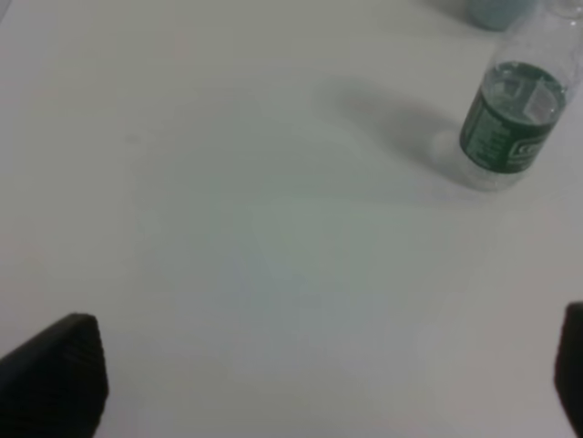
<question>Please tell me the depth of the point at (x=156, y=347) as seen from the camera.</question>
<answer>33.7 centimeters</answer>
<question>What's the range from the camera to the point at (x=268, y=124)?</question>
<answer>46.9 centimeters</answer>
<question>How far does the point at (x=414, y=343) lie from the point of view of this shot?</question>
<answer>35.0 centimeters</answer>
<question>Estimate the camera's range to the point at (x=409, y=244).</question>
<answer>40.0 centimeters</answer>
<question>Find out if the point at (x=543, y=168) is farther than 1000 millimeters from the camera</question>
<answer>No</answer>
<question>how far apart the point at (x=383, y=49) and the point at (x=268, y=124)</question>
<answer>15.6 centimeters</answer>
